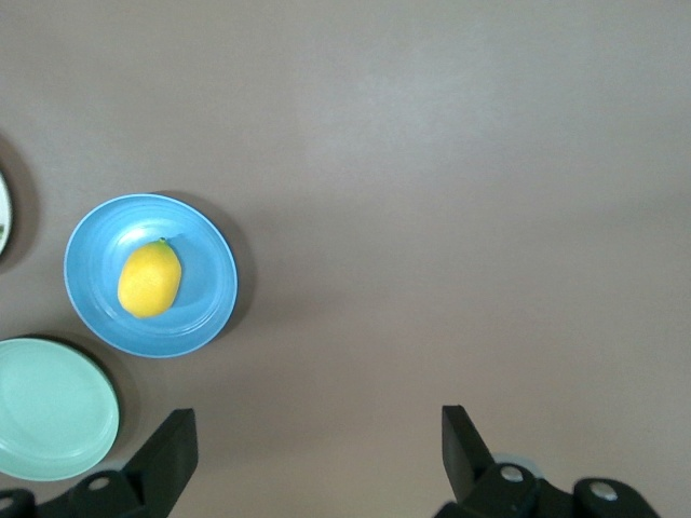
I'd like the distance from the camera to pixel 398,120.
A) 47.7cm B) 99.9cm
A
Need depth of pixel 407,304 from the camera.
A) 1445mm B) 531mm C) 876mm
B
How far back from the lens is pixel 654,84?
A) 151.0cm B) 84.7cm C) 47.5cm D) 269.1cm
C
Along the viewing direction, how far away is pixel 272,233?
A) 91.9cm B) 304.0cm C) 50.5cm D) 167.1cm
C
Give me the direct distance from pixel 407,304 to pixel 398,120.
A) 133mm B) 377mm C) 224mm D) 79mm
C
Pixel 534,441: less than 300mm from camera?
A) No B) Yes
A
